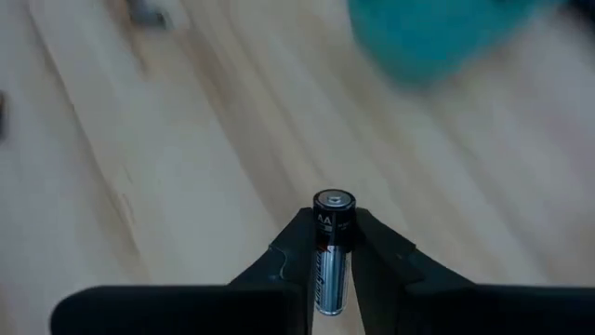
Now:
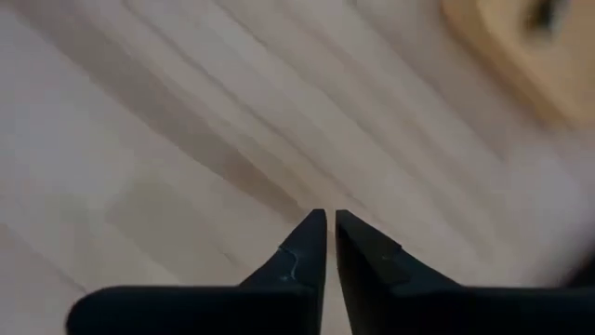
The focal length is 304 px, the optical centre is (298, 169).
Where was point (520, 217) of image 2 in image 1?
out of view
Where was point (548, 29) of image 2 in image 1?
out of view
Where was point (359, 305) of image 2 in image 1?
on the gripper
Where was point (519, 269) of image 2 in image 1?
out of view
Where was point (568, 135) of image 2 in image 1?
out of view
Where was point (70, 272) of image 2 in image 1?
out of view
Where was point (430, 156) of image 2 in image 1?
out of view
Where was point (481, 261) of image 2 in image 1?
out of view
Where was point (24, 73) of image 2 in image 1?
[233, 204]
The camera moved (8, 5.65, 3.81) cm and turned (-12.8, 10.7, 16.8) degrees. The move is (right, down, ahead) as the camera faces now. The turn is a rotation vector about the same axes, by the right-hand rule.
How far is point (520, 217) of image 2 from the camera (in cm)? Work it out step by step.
Same point in image 1: out of view, so can't triangulate
Depth by eye ≈ 20.4 cm
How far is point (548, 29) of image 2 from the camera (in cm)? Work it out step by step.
Same point in image 1: out of view, so can't triangulate
Depth by eye ≈ 18.7 cm
